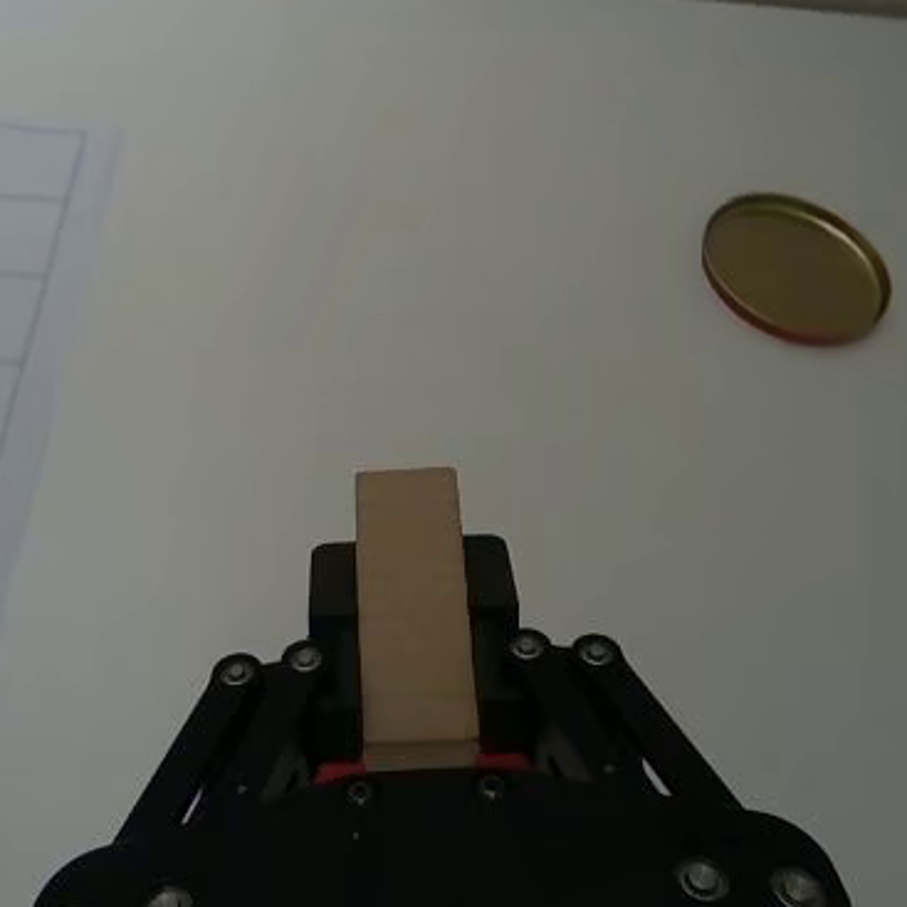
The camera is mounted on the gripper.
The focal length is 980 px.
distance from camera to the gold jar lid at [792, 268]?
33.7 cm

